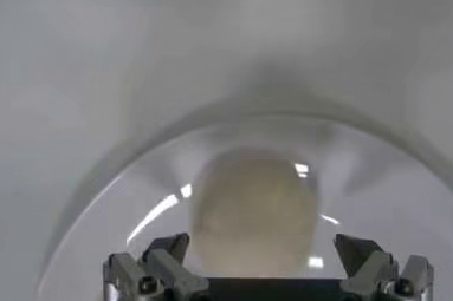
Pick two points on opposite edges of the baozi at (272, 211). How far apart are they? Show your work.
Real size ~ 8.8 cm
Edges: (189, 211), (318, 211)
Size in the image = 318 - 189 = 129 px
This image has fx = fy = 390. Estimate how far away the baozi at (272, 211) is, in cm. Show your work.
Depth = focal length * real size / size in the image = 390 * 8.8 / 129 = 26.6 cm
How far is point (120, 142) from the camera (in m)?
0.28
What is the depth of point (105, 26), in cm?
28.3
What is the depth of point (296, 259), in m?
0.27
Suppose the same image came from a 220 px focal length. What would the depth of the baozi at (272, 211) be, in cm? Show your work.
Depth = focal length * real size / size in the image = 220 * 8.8 / 129 = 15.0 cm
